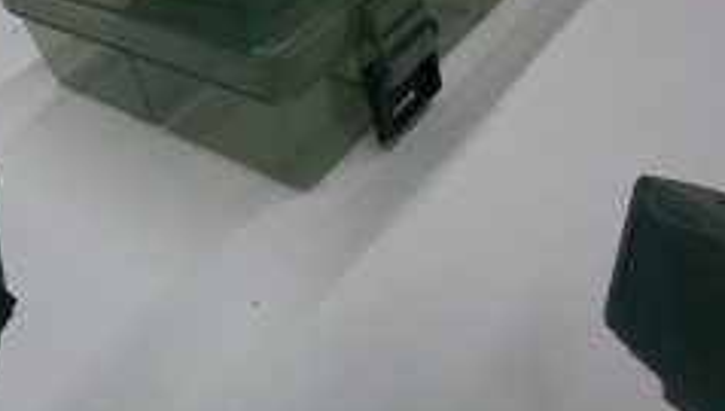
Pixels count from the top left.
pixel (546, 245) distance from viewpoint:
161 millimetres
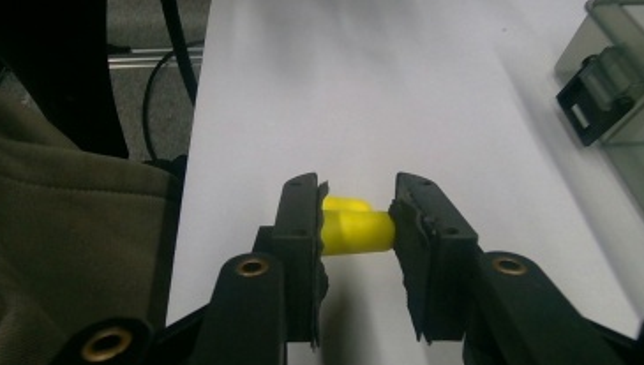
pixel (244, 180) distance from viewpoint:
149 millimetres
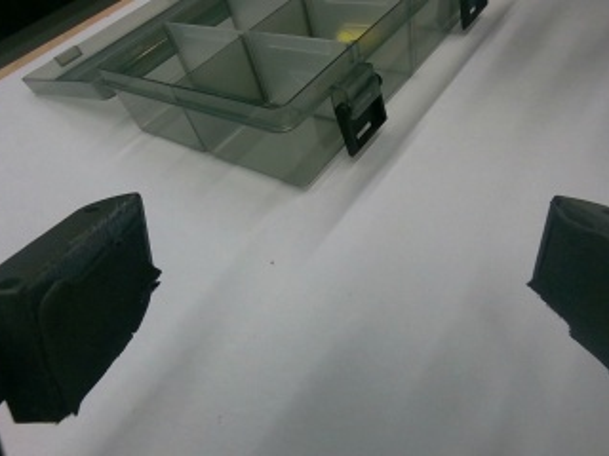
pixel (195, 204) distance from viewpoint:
189 millimetres
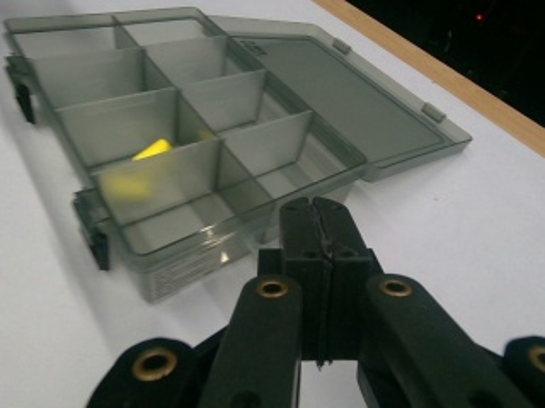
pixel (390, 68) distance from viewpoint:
370 millimetres
